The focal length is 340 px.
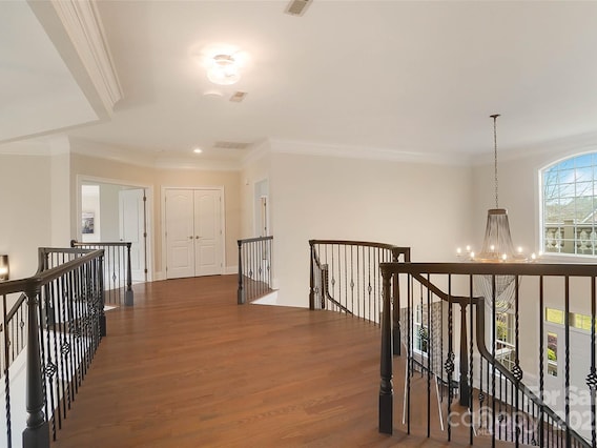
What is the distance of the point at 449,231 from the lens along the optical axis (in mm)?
8431

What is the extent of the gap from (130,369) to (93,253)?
1.20 m

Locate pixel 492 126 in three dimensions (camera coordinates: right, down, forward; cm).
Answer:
(328, -165, 578)

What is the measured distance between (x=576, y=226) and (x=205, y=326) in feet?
23.4

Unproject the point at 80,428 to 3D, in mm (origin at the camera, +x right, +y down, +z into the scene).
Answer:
(-1488, 1394, 2311)

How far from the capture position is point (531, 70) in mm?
3680

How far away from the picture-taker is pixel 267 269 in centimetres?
659

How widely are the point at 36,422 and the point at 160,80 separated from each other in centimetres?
326

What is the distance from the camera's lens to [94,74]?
3041 mm

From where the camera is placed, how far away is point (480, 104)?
4680mm

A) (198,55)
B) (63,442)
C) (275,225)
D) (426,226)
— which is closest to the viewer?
(63,442)

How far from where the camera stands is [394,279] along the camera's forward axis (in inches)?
100.0

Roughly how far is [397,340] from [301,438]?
70.9 inches

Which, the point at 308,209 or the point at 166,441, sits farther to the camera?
the point at 308,209

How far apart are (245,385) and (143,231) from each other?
600 cm

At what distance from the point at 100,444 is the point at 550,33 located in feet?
15.3

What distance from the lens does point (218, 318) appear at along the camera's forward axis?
483 centimetres

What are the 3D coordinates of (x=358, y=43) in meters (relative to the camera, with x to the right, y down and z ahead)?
(0.54, -1.62, 3.06)

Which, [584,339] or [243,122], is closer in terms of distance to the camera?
[243,122]

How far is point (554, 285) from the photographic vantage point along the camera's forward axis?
271 inches

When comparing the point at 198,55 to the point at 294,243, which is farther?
the point at 294,243

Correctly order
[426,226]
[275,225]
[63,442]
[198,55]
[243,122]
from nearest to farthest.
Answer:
[63,442]
[198,55]
[243,122]
[275,225]
[426,226]

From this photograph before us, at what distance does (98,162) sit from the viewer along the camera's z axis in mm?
6576
